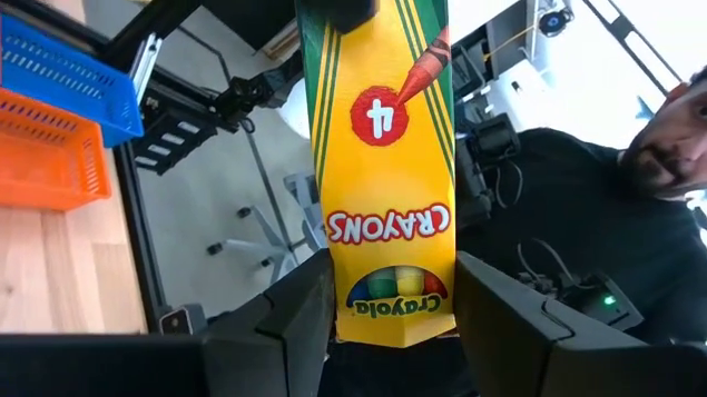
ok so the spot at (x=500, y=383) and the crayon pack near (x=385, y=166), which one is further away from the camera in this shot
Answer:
The crayon pack near (x=385, y=166)
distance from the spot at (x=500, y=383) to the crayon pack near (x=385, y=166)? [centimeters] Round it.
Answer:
Approximately 6 centimetres
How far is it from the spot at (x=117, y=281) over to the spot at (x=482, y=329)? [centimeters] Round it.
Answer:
Approximately 47 centimetres
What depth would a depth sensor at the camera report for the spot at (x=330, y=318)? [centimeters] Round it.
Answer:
Approximately 9 centimetres
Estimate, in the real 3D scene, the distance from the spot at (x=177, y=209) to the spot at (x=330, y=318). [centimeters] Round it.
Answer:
Approximately 180 centimetres
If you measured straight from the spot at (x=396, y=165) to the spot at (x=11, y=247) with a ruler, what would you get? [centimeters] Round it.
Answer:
Approximately 44 centimetres
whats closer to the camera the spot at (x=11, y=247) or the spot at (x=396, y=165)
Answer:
The spot at (x=396, y=165)
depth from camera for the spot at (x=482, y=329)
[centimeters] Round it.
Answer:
Approximately 8 centimetres
